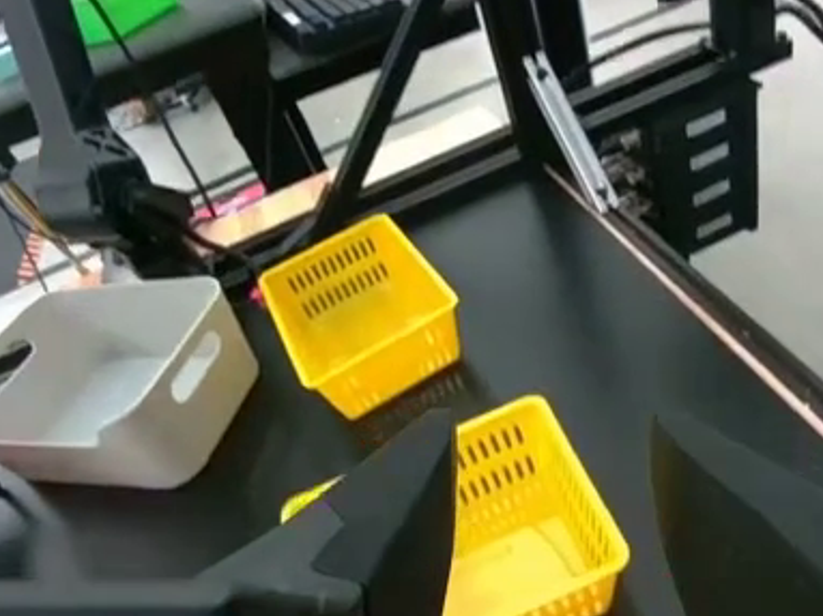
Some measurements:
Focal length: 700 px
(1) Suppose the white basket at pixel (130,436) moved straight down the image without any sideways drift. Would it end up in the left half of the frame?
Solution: yes
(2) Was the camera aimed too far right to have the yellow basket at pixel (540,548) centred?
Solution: no
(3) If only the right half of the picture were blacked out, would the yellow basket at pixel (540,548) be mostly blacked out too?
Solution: yes
